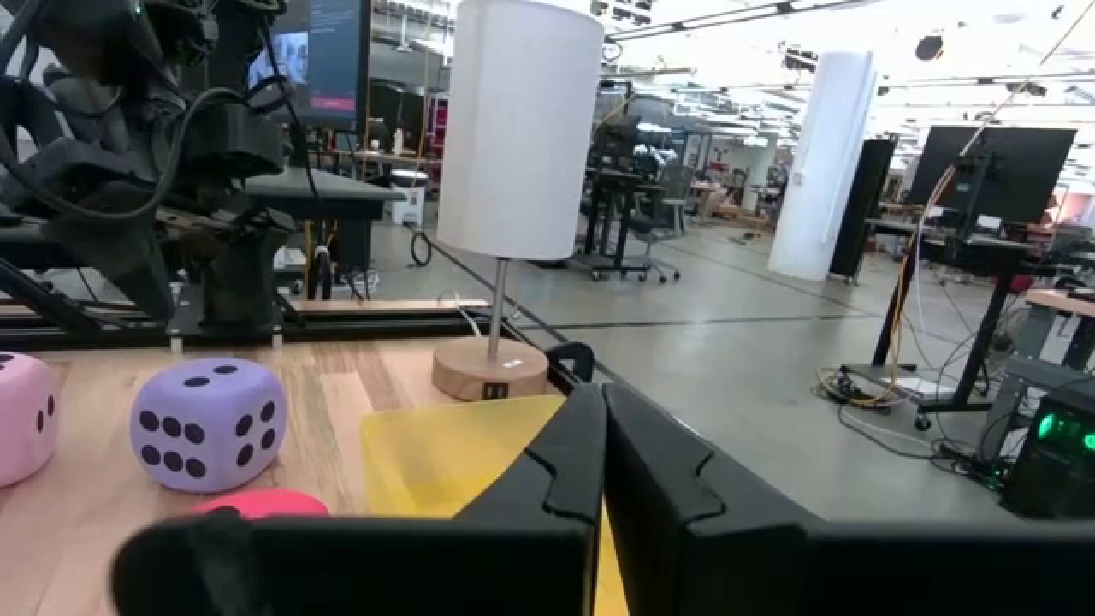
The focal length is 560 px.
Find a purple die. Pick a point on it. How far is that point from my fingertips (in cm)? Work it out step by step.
Where the fingertips would meet: at (604, 404), depth ≈ 10.9 cm
Purple die: at (211, 408), depth ≈ 40.0 cm
Forward = object depth − fingertip depth = 40.0 − 10.9 = 29.1 cm
Right of the fingertips ≈ -25.5 cm
Down from the fingertips ≈ 5.3 cm
Total distance = √(forward² + right² + down²) = √(29.1² + (-25.5)² + 5.3²) = 39.1 cm
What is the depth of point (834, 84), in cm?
484.9
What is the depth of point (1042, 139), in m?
2.484
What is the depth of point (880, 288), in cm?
570.2
